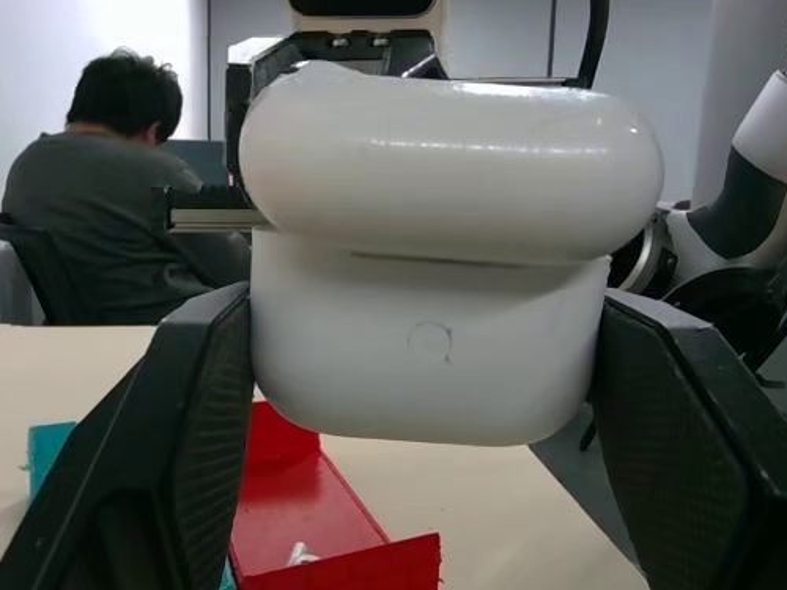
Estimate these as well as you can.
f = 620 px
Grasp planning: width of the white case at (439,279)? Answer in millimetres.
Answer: 50
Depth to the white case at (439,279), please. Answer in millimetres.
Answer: 83
